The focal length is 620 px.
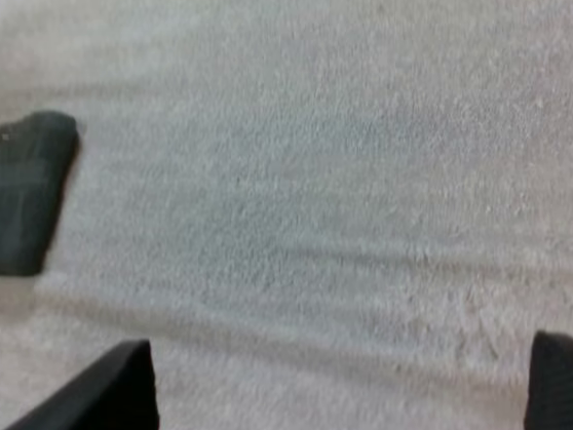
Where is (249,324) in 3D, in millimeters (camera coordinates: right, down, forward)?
(-24, 72, 408)

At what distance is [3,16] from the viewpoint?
0.67 metres

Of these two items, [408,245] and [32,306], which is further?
[32,306]

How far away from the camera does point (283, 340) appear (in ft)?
1.29

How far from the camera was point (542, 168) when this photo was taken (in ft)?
1.19

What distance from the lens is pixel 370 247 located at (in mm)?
392

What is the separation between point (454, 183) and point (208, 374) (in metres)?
0.20

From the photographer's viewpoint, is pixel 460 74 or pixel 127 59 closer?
pixel 460 74

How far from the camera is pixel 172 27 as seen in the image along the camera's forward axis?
55.1cm

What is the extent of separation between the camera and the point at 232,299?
0.42 m

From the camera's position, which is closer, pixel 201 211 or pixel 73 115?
pixel 201 211

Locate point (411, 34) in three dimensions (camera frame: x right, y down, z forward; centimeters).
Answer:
(8.8, -12.7, 43.9)

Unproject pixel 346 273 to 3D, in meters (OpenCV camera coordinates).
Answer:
(0.038, 0.037, 0.392)

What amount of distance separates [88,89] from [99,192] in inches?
4.37

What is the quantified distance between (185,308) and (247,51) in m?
0.21

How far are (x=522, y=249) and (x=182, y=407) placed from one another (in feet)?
0.76

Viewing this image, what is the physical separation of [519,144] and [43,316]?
364mm

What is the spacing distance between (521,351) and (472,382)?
0.03m

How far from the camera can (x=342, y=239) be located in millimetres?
402

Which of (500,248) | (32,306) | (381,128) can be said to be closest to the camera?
(500,248)

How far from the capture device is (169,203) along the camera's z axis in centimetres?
47.6

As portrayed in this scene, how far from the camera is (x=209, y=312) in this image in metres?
0.42

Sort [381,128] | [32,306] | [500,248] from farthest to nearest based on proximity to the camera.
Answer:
[32,306]
[381,128]
[500,248]
